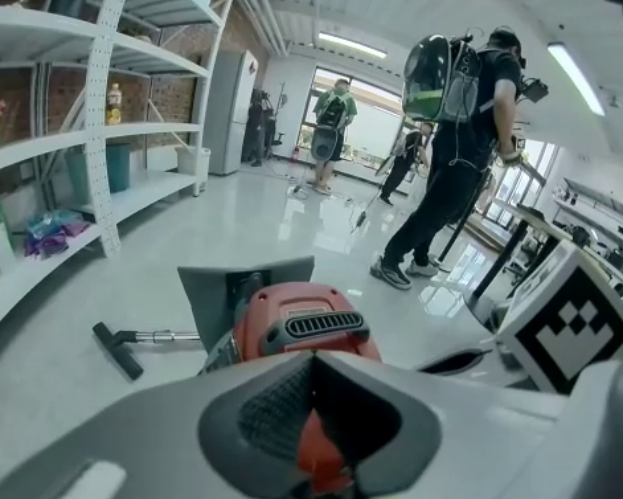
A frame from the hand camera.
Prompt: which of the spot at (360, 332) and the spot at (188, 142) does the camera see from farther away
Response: It's the spot at (188, 142).

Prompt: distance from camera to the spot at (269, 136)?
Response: The camera is 3.58 m from the spot at (269, 136).

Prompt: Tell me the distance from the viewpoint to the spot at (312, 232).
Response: 1.54 m, roughly.

